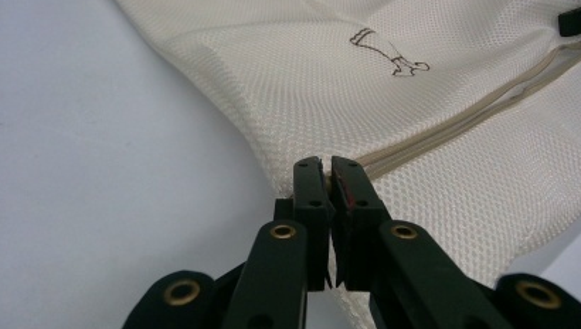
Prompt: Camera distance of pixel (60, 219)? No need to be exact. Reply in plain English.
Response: Around 7 in.

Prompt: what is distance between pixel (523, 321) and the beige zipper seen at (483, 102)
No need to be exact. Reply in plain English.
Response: About 9 in.

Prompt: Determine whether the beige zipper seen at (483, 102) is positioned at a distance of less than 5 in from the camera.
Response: No

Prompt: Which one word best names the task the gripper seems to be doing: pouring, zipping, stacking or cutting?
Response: zipping

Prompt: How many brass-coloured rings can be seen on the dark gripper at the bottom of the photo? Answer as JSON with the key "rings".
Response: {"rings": 4}

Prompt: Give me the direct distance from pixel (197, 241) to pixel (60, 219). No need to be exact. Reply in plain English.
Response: That's roughly 3 in.

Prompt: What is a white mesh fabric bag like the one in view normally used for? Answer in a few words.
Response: holding clothes in the wash

